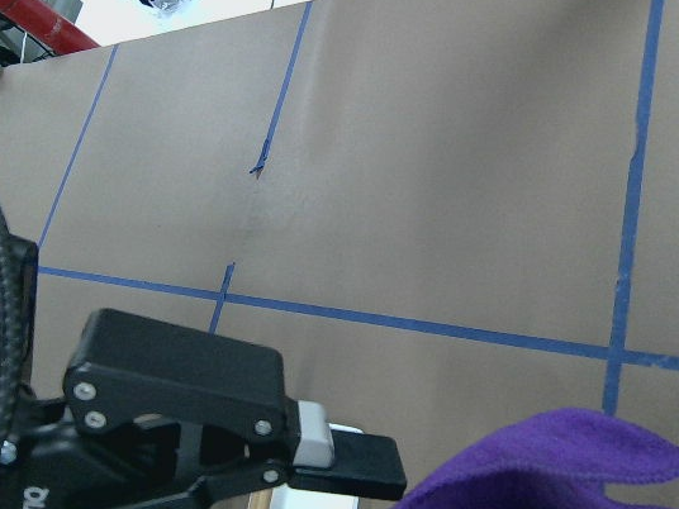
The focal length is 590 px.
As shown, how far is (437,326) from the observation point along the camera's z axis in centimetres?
51.9

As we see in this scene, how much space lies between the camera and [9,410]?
166mm

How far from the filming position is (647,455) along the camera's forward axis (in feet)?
0.766

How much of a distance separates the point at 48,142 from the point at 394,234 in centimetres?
71.1

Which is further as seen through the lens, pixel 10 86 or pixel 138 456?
pixel 10 86

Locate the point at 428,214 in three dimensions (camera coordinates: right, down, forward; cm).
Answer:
(8.5, -3.8, 56.4)

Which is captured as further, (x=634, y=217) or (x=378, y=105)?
(x=378, y=105)

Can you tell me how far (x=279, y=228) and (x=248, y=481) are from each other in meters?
0.482

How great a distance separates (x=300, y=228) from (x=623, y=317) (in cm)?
32.8

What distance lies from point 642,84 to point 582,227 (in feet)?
0.443

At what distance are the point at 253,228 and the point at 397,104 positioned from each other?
0.691 ft

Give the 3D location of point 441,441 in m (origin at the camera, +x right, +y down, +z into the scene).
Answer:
(0.083, 0.153, 0.481)

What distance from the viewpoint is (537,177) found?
0.522m

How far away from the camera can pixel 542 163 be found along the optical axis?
525 millimetres

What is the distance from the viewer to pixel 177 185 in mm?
770

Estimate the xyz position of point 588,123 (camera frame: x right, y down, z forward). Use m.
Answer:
(0.215, -0.113, 0.517)

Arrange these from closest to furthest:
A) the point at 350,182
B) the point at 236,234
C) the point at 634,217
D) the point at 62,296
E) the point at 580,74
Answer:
the point at 634,217 → the point at 580,74 → the point at 350,182 → the point at 236,234 → the point at 62,296

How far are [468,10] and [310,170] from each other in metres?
0.236

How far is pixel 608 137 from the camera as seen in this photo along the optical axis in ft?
1.652

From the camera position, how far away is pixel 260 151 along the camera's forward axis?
715 mm

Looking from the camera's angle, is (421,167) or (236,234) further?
(236,234)

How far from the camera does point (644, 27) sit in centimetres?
52.3

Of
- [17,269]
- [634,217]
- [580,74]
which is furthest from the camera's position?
[580,74]
